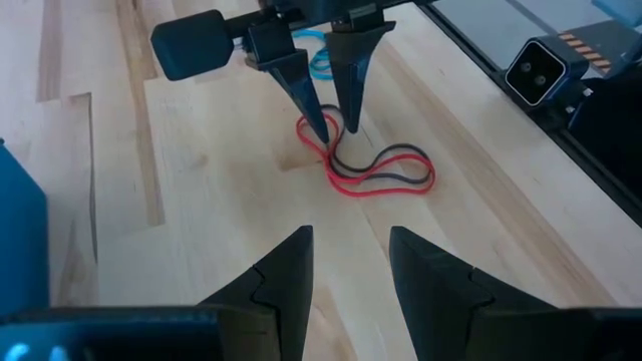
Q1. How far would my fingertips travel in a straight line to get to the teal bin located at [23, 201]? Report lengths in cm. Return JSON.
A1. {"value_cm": 21.2}

